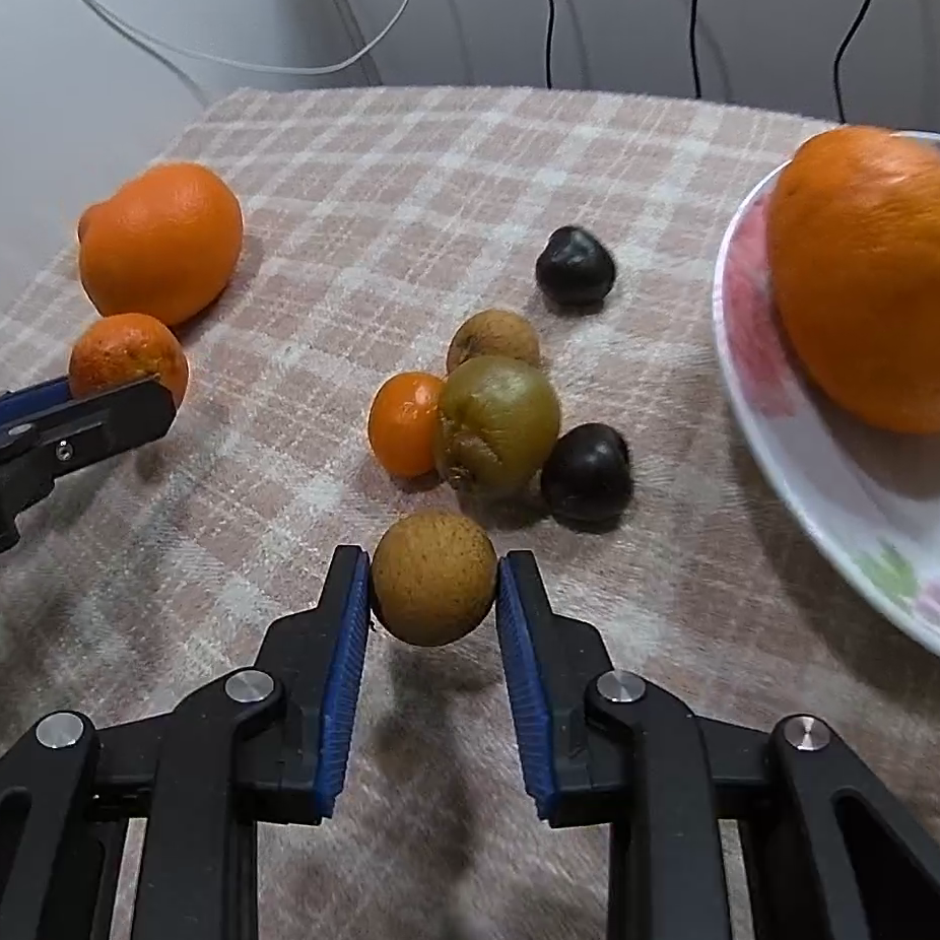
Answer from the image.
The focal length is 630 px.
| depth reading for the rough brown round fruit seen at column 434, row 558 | 11.3 centimetres |
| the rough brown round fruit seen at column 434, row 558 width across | 2.3 centimetres |
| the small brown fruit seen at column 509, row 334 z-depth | 16.9 centimetres |
